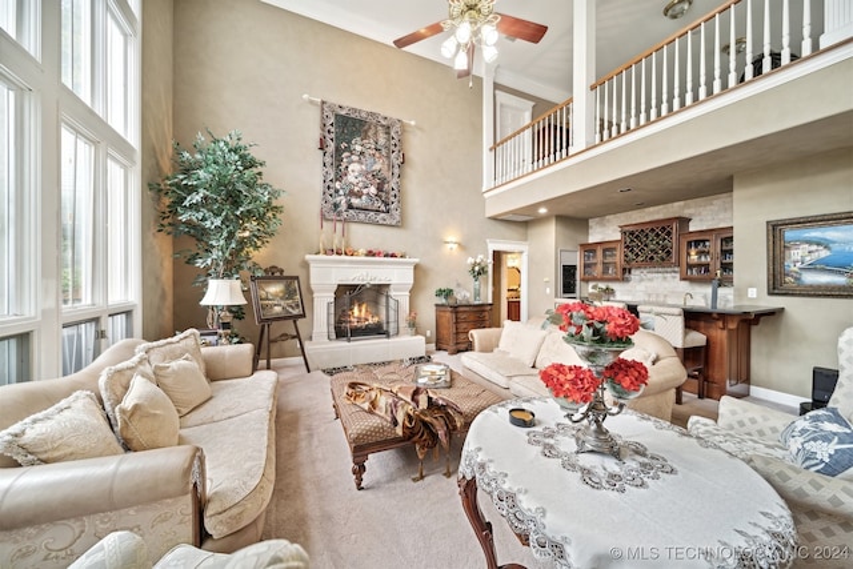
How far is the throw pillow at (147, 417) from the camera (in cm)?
139.0
